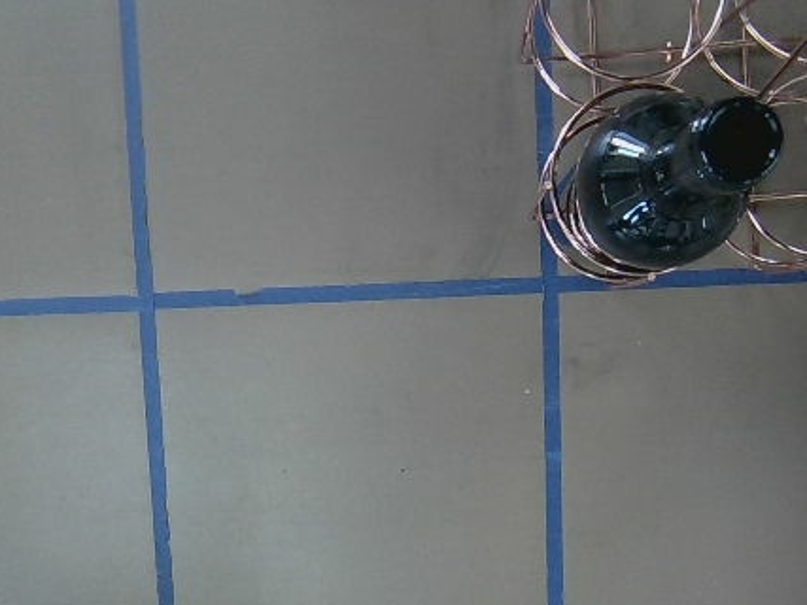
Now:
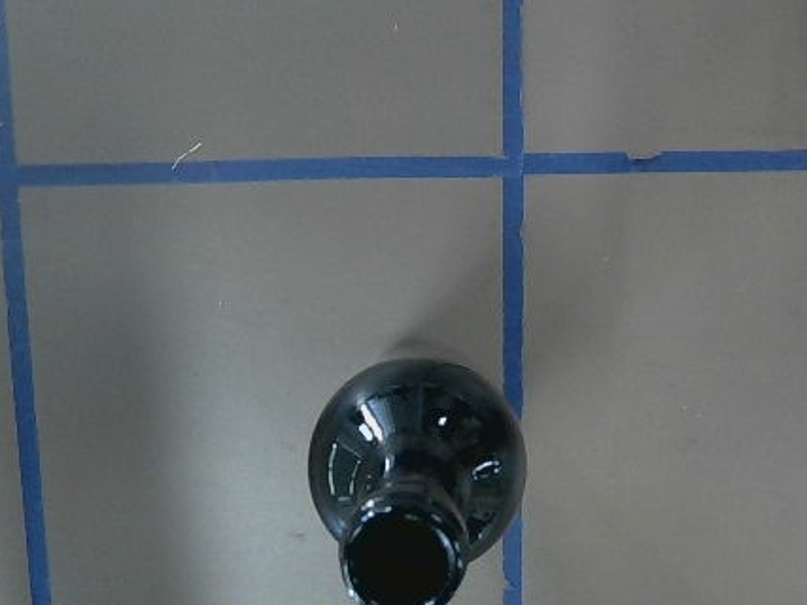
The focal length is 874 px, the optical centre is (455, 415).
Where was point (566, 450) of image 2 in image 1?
[203, 524]
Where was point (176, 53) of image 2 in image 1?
out of view
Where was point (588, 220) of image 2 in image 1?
[208, 342]
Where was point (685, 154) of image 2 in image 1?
[280, 289]
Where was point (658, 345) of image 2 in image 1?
[271, 439]
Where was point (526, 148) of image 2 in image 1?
[155, 288]
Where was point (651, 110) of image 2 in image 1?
[250, 256]
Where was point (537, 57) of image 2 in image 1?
[158, 218]
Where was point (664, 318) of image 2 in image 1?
[274, 418]
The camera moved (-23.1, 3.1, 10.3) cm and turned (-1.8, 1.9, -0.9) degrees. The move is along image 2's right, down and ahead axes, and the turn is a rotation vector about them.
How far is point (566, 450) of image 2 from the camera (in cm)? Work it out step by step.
Same point in image 1: (203, 524)
Lens distortion: small
With the camera's turn undone = (203, 524) rotated by (1.8, -1.9, 0.9) degrees = (171, 493)
Disparity in x = 171 - 566 = -395 px
Pixels from centre = 171 - 455 = -284 px
Depth = (focal length · move right - pixels from centre · move ahead) / disparity = (874 · (-23.1) - (-284) · 10.3) / (-395) = (-20189.4 - (-2925.2)) / (-395) = -17264.2 / (-395) = 43.7 cm
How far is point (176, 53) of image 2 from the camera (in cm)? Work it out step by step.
Same point in image 1: out of view, so can't triangulate
Estimated depth ≈ 40.7 cm
